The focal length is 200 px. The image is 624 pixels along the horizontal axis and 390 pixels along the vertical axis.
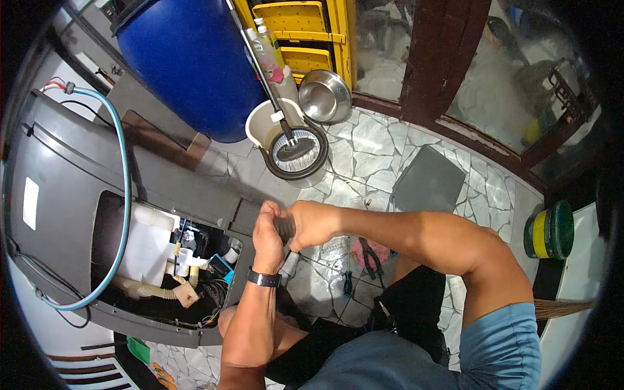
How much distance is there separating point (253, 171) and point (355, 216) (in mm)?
823

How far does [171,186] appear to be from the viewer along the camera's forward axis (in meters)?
0.36

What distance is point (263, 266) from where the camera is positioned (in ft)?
1.06

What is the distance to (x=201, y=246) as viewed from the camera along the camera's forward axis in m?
0.65

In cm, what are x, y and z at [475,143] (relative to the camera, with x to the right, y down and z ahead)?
(88.7, -25.4, 74.7)

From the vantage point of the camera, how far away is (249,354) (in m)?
0.26

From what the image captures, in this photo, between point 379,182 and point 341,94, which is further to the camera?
point 379,182

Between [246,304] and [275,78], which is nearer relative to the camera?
[246,304]

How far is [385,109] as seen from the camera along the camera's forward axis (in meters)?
0.95

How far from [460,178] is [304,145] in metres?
0.80

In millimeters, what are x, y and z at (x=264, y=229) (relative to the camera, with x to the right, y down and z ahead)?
(-70, 62, 326)

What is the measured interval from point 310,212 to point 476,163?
3.489ft

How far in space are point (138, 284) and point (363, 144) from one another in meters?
1.07

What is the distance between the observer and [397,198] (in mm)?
836

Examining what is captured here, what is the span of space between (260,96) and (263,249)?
0.82m

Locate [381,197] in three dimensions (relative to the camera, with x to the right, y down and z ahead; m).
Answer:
(0.338, 0.026, 0.861)

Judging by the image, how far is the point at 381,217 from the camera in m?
0.27

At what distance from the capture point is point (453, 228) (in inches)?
8.30

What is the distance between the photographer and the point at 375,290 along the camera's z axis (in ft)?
2.43

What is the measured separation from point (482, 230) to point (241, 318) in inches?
16.41
